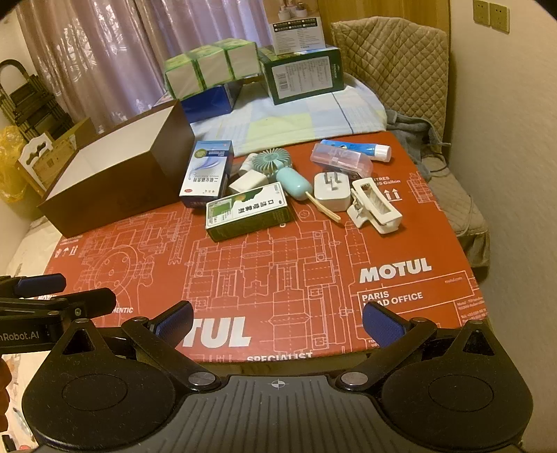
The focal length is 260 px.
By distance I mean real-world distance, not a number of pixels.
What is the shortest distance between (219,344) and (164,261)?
0.164 m

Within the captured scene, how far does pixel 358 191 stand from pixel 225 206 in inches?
7.34

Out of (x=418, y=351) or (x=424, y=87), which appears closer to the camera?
(x=418, y=351)

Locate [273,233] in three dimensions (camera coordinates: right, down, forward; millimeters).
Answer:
(-6, -7, 356)

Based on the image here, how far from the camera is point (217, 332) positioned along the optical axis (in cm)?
28.0

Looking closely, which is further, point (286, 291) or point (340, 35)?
point (340, 35)

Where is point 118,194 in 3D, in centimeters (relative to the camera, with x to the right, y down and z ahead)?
(-29.7, -8.4, 41.7)

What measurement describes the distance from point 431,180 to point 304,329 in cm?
79.5

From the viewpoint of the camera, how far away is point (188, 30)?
45.69 inches

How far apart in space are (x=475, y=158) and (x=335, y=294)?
2.881 feet

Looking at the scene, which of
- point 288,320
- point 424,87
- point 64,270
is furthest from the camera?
point 424,87

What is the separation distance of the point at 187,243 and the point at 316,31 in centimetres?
59.3

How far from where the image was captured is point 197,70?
1.775 feet

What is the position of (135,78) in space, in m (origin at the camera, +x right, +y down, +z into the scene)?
(-0.987, -1.118, 1.354)

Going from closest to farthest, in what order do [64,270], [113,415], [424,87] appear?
[113,415], [64,270], [424,87]

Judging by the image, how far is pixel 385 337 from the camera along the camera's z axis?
0.326ft

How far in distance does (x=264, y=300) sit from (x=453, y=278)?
228 mm

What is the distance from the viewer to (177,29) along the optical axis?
1.123 m

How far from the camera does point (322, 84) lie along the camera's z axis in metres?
0.603

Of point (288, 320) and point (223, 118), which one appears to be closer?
point (288, 320)

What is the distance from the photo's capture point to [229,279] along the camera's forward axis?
12.70 inches

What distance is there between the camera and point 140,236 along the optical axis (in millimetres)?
417

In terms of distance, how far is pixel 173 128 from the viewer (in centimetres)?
46.3
